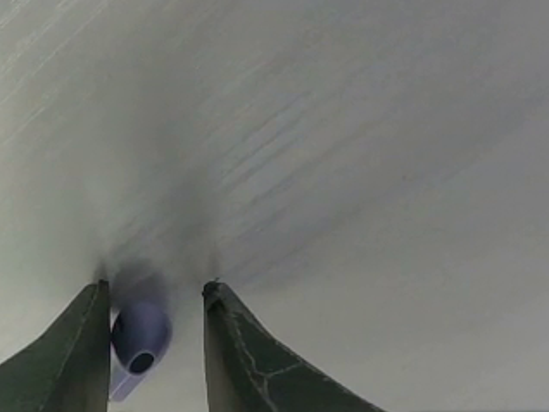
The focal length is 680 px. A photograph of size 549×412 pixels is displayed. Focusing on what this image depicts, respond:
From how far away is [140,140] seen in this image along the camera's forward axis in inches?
5.00

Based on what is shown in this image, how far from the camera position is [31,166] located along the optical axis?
12.4cm

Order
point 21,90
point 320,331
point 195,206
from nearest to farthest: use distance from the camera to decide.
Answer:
point 21,90 < point 195,206 < point 320,331

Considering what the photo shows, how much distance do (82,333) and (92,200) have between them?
3.3 cm

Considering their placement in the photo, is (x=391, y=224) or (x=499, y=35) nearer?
(x=499, y=35)

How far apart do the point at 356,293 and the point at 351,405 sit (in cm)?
8.0

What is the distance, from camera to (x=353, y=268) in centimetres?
15.9

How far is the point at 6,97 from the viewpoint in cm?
11.5

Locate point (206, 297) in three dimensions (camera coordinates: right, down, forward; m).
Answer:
(-0.015, 0.019, 0.142)

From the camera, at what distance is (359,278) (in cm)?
16.1

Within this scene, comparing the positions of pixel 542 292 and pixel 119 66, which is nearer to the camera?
pixel 119 66

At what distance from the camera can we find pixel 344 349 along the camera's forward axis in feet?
0.572

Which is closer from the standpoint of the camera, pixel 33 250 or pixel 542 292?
pixel 33 250

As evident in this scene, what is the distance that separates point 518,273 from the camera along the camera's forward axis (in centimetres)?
17.2

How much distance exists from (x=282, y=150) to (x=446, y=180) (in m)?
0.038

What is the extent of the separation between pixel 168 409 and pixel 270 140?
8.1cm

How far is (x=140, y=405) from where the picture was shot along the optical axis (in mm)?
170

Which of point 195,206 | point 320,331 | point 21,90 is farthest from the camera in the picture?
point 320,331

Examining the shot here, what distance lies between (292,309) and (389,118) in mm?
52

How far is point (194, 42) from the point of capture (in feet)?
0.390

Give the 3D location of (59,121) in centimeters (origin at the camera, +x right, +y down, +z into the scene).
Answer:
(-4.0, -1.6, 12.1)

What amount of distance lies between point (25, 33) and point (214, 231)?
57 millimetres

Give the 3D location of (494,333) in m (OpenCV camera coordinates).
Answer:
(0.056, 0.033, 0.183)
